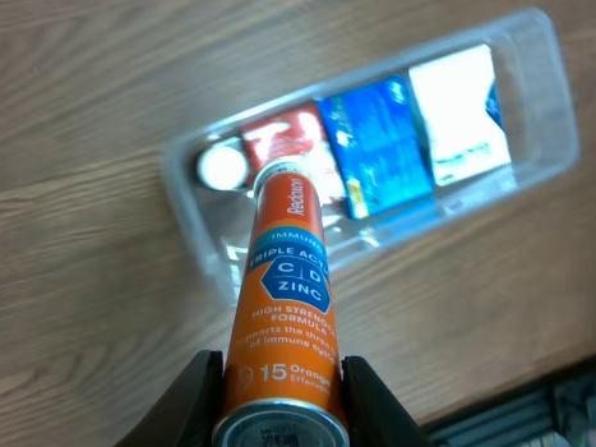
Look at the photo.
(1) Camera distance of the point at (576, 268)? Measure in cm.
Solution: 48.8cm
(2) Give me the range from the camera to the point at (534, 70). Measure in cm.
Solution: 44.4cm
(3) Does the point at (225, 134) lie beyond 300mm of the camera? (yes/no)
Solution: yes
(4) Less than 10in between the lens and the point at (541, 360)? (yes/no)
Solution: no
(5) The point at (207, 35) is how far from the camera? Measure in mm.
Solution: 368mm
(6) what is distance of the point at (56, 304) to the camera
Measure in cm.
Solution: 36.7cm
